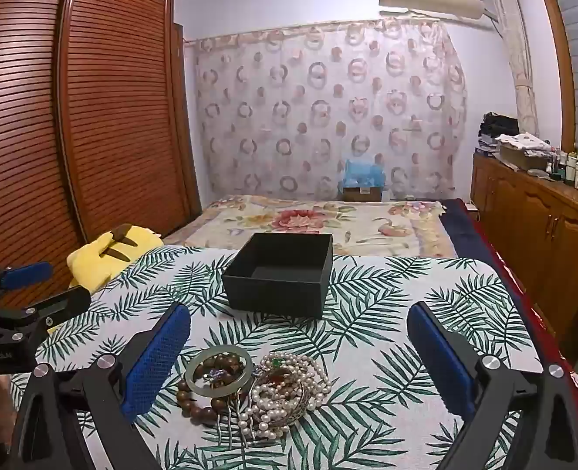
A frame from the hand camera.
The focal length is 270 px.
Are the camera and the worktop seen at (387, 438) separated by more than 6.8 cm? True or false?
True.

Which object lies further away from the lens, pixel (215, 36) or the bed seen at (322, 220)?
Pixel (215, 36).

distance from camera to the metal hair fork seen at (229, 422)?
20 cm.

How far is the bed seen at (322, 220) located from the metal hair fork seen at (229, 422)?
118 cm.

What's the range from the camera to pixel (170, 250)?
54 cm.

How far into the scene is pixel (515, 123), counting from the camera?
136 cm.

